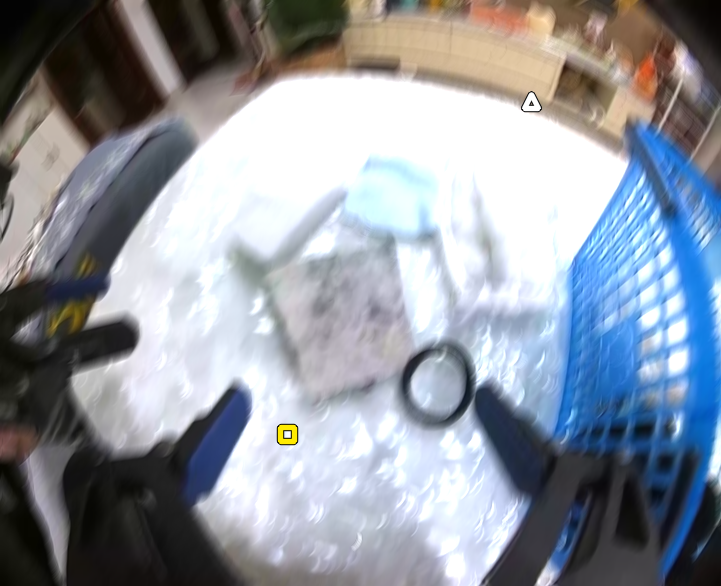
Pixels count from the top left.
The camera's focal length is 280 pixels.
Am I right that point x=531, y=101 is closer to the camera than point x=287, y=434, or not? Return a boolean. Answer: false
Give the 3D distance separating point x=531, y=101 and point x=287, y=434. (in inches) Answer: 64.8 in
